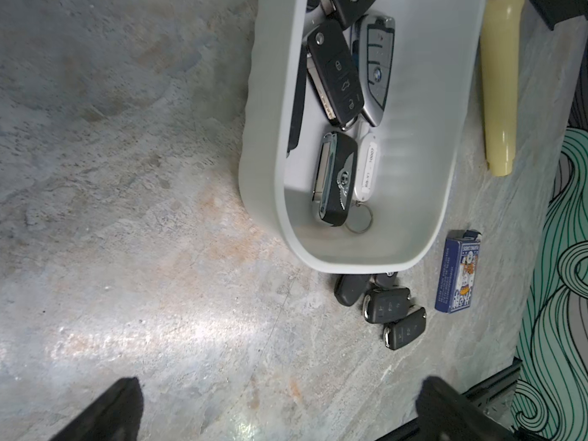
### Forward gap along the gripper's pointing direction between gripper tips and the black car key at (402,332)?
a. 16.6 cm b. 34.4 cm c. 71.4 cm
a.

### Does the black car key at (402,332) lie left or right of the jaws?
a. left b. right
b.

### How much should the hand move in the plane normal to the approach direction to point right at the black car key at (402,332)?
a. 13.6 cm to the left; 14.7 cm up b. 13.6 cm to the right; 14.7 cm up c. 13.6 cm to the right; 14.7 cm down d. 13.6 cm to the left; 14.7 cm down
c.

